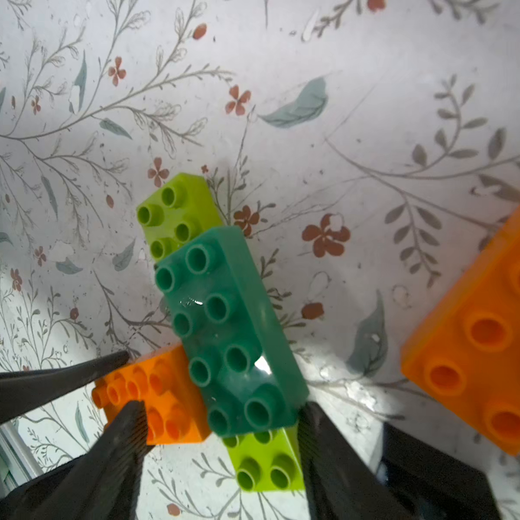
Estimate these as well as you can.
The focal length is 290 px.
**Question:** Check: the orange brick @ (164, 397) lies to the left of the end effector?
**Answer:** yes

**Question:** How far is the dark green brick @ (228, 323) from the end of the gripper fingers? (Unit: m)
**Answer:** 0.03 m

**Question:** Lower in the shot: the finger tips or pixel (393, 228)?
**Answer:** the finger tips

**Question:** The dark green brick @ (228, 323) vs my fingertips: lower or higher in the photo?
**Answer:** higher

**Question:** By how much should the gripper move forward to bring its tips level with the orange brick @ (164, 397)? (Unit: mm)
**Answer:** 18 mm

